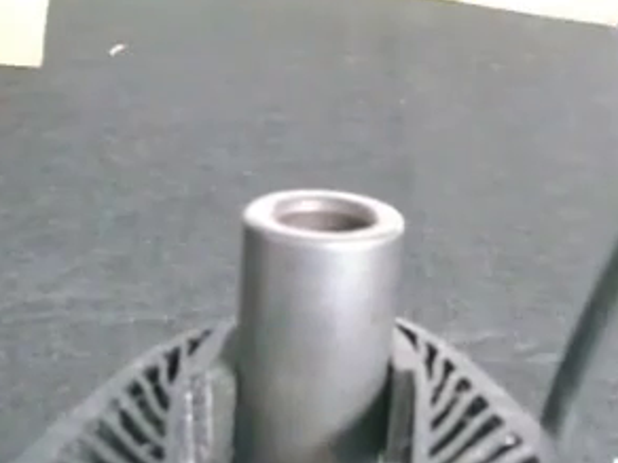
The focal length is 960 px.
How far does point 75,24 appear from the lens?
16.23 inches

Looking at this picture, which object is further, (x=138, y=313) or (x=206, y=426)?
(x=138, y=313)

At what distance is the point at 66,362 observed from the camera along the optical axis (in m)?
0.306

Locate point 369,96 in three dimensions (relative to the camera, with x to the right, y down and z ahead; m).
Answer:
(0.026, -0.058, 0.408)

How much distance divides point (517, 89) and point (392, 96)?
5.9cm

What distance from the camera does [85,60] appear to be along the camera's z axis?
39.8 cm

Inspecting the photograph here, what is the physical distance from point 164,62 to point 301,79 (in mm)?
59

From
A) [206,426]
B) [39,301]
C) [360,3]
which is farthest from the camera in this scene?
[360,3]

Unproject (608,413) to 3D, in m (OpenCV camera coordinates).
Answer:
(0.098, 0.059, 0.316)

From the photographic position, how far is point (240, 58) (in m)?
0.413

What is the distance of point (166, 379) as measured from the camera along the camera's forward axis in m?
0.114

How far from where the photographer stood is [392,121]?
1.309 feet

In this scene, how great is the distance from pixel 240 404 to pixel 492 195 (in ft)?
0.903

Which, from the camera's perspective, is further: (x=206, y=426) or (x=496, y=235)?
(x=496, y=235)

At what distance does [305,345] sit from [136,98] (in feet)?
0.967

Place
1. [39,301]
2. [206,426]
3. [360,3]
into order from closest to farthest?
[206,426], [39,301], [360,3]

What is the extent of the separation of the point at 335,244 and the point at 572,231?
0.927 ft

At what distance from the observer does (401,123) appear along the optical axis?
1.312 ft

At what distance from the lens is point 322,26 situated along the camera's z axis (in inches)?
17.12

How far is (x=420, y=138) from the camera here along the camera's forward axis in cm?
39.5

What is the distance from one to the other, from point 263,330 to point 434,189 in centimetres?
27.1

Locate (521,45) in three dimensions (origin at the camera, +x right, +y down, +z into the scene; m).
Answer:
(0.100, -0.088, 0.448)

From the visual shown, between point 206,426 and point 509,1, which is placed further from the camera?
point 509,1
